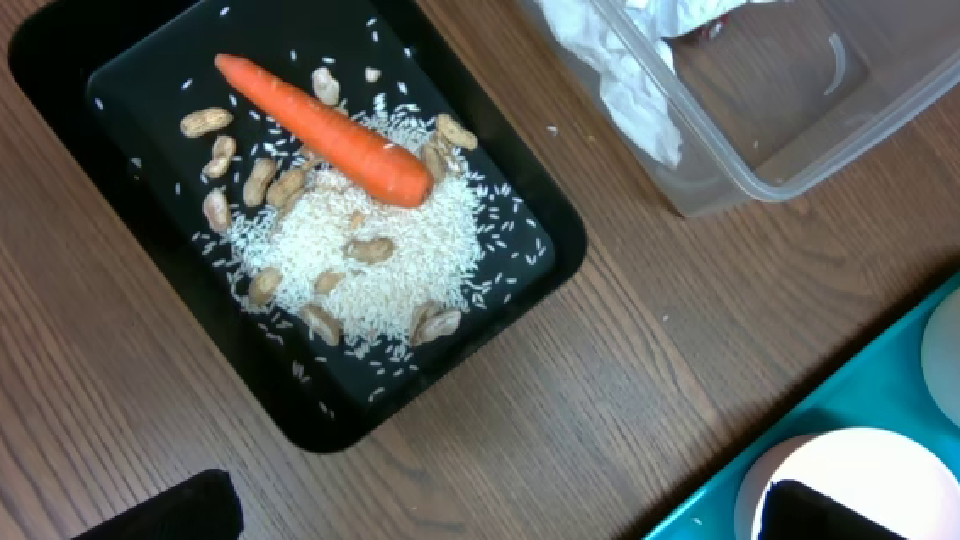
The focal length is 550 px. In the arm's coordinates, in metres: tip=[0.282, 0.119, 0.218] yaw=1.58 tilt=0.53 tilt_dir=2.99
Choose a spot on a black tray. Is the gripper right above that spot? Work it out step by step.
Black tray: at (77, 39)
Going straight down, the gripper lands at: (464, 390)
Error right in the picture ≈ -0.211 m
Error up in the picture ≈ 0.190 m
Picture right, in the arm's axes = (cos(yaw), sin(yaw)) = (cos(1.58), sin(1.58)) = (-0.009, 1.000)
Picture up, in the arm's axes = (-sin(yaw), cos(yaw)) = (-1.000, -0.009)
Move = error right · picture right + error up · picture up = -0.211 · (-0.009, 1.000) + 0.190 · (-1.000, -0.009) = (-0.188, -0.213) m
New position = tip + move = (0.282, 0.119) + (-0.188, -0.213) = (0.094, -0.094) m
Length of the move = √((-0.188)² + (-0.213)²) = 0.284 m
Lined up (within 0.02 m)? 0.284 ≥ 0.02, so no
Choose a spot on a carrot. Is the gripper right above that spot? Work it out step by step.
Carrot: at (382, 167)
Going straight down, the gripper lands at: (464, 390)
Error right in the picture ≈ -0.045 m
Error up in the picture ≈ 0.118 m
Picture right, in the arm's axes = (cos(yaw), sin(yaw)) = (cos(1.58), sin(1.58)) = (-0.009, 1.000)
Picture up, in the arm's axes = (-sin(yaw), cos(yaw)) = (-1.000, -0.009)
Move = error right · picture right + error up · picture up = -0.045 · (-0.009, 1.000) + 0.118 · (-1.000, -0.009) = (-0.118, -0.046) m
New position = tip + move = (0.282, 0.119) + (-0.118, -0.046) = (0.164, 0.073) m
Length of the move = √((-0.118)² + (-0.046)²) = 0.127 m
Lined up (within 0.02 m)? 0.127 ≥ 0.02, so no
